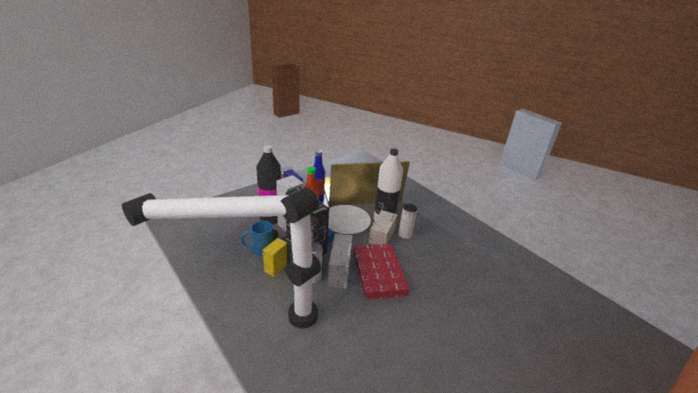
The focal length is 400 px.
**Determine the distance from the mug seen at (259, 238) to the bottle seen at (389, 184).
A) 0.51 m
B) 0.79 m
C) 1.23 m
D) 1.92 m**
A) 0.51 m

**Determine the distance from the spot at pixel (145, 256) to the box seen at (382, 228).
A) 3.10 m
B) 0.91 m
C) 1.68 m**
C) 1.68 m

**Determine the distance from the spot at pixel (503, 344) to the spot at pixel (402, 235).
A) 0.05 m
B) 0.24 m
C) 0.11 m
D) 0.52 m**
D) 0.52 m

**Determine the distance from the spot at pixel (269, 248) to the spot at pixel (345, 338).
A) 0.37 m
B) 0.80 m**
A) 0.37 m

